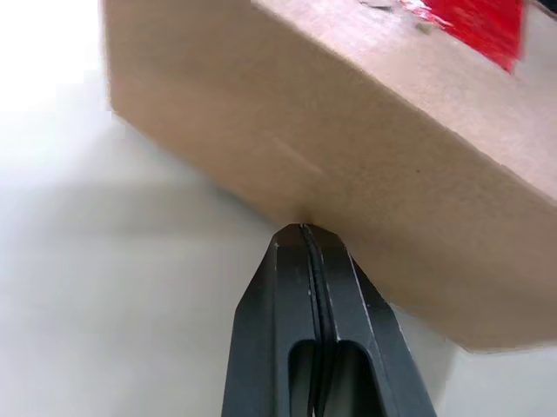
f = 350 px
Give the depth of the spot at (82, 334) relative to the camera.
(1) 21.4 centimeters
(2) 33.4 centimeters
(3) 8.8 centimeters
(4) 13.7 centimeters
3
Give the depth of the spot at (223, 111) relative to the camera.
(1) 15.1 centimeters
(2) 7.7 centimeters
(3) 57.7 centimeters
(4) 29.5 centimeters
2
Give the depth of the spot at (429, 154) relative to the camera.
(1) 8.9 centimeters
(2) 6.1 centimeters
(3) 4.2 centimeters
2
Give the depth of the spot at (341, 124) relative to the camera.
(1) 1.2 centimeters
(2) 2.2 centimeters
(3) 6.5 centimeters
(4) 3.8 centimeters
3
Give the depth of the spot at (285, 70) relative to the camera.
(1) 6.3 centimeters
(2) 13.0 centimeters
1
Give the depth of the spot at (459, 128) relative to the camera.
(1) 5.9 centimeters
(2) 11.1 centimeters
1
